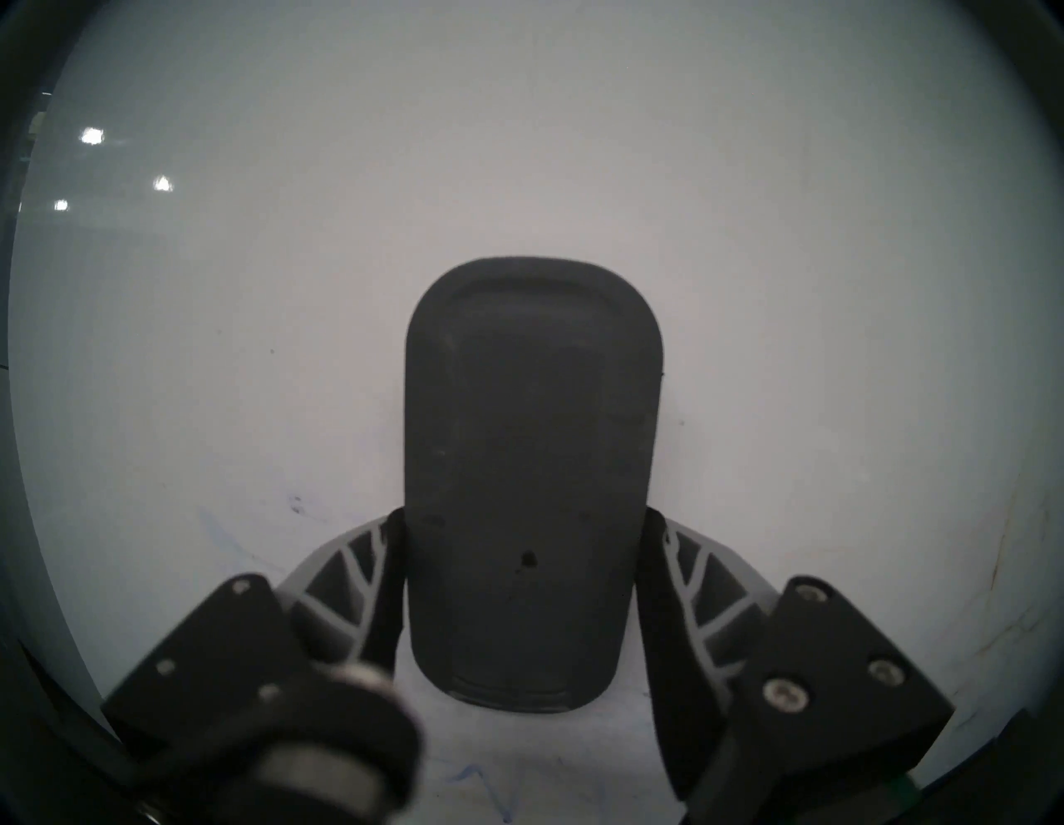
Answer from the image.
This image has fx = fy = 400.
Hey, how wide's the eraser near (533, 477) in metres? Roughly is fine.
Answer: 0.06
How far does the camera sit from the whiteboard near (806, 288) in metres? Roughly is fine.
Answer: 0.10
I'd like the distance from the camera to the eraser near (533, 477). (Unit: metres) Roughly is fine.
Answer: 0.09
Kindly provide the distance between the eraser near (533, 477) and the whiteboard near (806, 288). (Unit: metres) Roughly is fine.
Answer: 0.09
